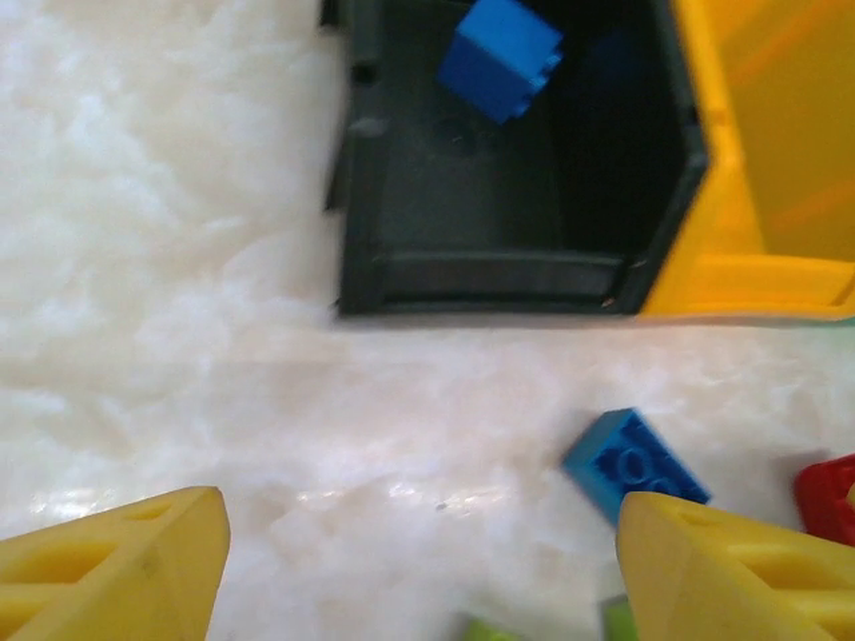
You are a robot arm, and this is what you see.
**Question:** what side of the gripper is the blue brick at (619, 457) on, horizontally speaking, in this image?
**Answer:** right

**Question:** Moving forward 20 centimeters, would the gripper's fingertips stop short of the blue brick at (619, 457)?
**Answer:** No

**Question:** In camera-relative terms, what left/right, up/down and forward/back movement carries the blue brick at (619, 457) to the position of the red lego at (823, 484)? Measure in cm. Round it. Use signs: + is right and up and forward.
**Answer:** (+11, -2, +3)

